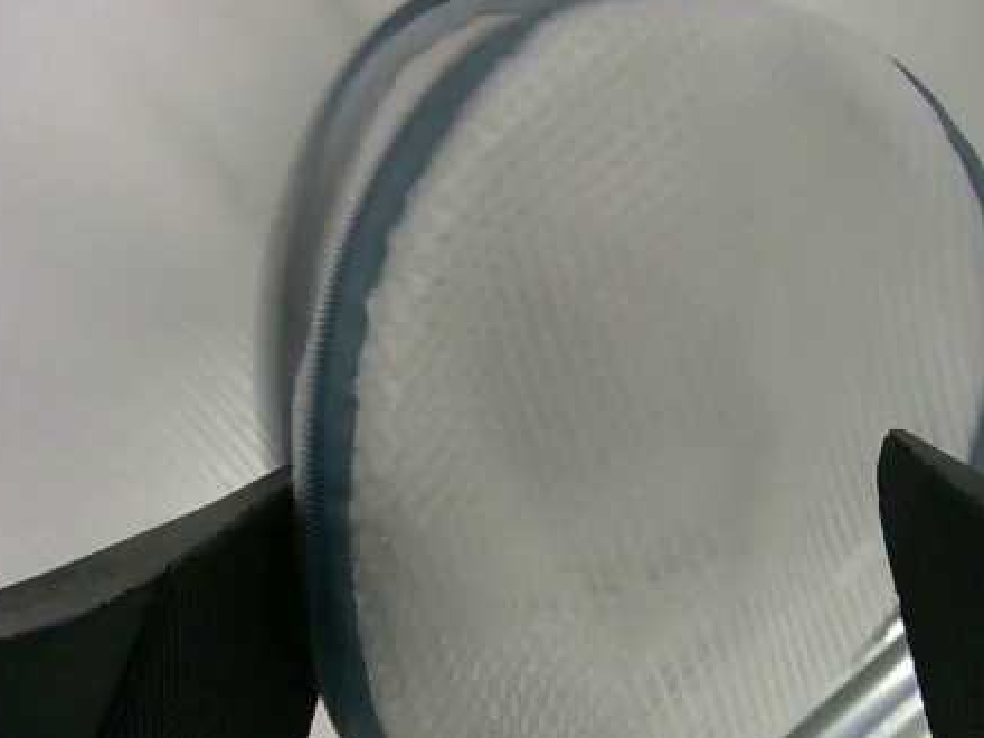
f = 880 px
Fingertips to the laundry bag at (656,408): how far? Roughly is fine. 0.01 metres
